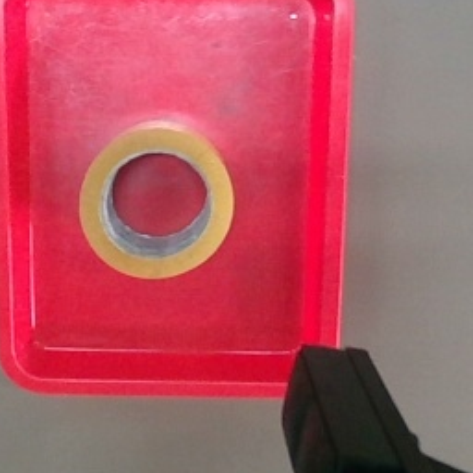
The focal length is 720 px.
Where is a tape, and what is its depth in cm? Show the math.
Location: (137, 255)
Edges: (157, 122), (157, 278)
Size in pixels = 278 − 122 = 156 px
Actual size ≈ 11.4 cm
Depth = focal length × actual size ÷ size in pixels = 720 × 11.4 ÷ 156 = 52.6 cm
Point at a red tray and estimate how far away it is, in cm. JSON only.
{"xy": [170, 95], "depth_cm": 55.3}
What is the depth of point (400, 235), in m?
0.56
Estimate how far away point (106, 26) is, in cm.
54.6
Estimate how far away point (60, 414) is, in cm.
59.2
